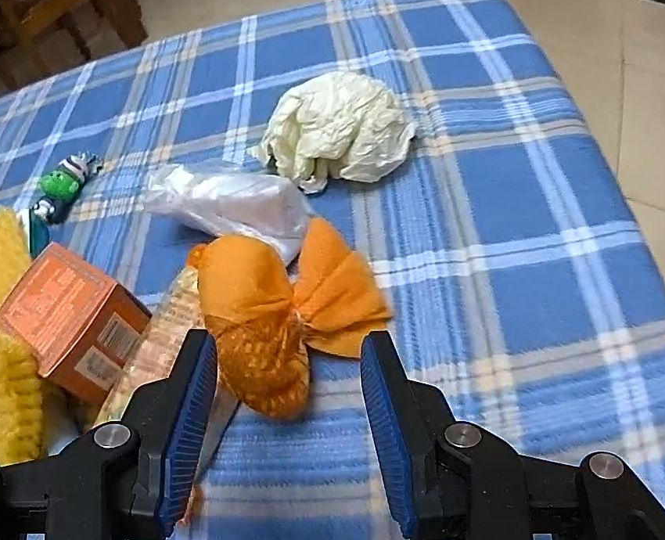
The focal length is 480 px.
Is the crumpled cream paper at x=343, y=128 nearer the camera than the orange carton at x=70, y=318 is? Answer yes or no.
No
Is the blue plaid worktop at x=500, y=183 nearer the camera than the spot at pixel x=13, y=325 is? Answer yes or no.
No
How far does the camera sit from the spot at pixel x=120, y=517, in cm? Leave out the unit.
6.5
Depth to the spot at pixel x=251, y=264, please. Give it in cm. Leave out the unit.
14.8
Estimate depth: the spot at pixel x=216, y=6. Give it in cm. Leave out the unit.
164.5
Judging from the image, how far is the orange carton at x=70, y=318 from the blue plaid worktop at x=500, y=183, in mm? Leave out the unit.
181
